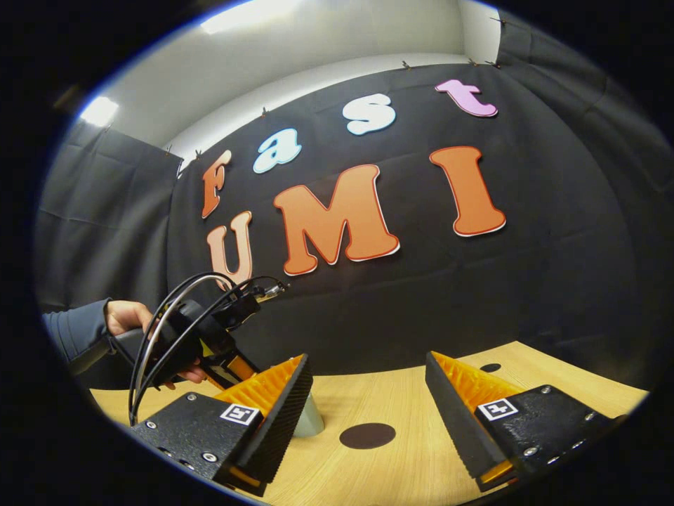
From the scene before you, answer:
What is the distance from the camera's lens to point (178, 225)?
1045mm

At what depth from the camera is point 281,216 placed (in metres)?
0.72

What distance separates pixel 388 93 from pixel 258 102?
82.6cm

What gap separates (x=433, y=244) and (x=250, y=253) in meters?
0.61

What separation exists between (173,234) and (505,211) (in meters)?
1.54

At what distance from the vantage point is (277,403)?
0.08 m

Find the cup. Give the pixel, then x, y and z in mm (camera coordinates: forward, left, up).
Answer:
[311, 423], at (251, 52, -298)

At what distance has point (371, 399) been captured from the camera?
0.38 m

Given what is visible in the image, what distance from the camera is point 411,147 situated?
56.9 centimetres

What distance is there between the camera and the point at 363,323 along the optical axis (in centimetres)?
59.4

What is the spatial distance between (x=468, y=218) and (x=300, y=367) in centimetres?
54.9

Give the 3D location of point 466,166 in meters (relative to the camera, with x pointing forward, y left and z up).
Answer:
(0.501, -0.348, 0.278)

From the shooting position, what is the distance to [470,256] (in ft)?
1.61

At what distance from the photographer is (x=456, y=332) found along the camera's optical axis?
1.619 feet

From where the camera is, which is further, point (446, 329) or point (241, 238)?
point (241, 238)

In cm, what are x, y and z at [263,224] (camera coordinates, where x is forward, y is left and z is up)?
(75.4, 25.9, 11.3)

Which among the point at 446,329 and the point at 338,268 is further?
the point at 338,268

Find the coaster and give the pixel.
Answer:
(366, 436)

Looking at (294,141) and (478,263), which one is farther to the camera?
(294,141)
